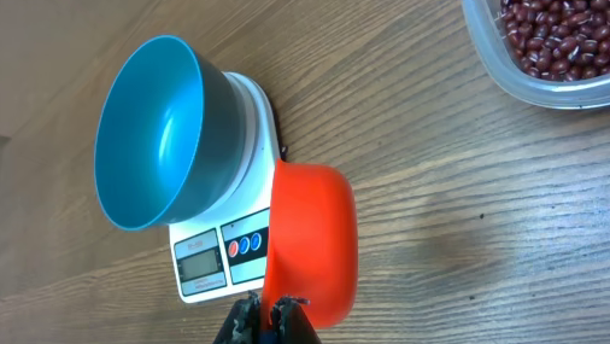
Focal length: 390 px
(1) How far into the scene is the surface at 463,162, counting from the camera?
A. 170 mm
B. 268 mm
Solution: B
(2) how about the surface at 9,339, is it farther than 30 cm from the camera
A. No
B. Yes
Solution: B
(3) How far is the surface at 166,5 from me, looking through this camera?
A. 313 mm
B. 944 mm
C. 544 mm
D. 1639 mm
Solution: C
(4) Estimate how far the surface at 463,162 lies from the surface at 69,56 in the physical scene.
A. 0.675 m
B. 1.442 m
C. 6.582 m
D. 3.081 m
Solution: A
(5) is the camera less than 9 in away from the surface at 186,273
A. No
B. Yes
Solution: A
